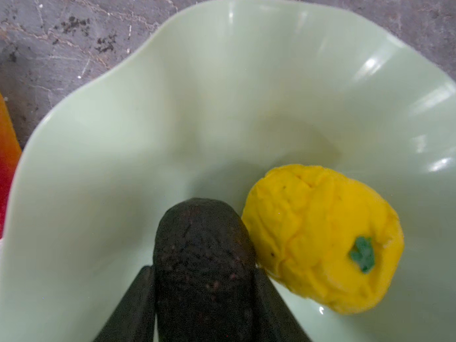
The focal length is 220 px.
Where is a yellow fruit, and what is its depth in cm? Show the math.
Pixel: (312, 213)
Endpoints: (295, 293), (346, 177)
Apparent size = sqrt((346 - 295)^2 + (293 - 177)^2) = 127 px
Physical size ≈ 5.3 cm
Distance from the camera = focal length * physical size / apparent size = 220 * 5.3 / 127 = 9.2 cm
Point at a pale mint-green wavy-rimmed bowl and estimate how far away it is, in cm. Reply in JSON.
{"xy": [257, 85], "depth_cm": 10.6}
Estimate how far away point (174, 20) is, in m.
0.079
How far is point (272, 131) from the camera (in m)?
0.128
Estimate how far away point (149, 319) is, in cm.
7.8
